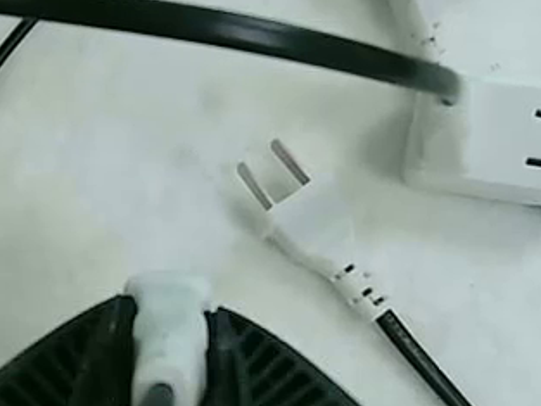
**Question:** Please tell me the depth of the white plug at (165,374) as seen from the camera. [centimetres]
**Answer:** 11.6 cm

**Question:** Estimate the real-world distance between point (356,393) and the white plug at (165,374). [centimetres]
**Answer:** 9.5 cm

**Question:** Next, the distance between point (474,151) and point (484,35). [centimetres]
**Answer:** 5.4 cm

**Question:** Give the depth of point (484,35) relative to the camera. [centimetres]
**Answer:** 24.0 cm

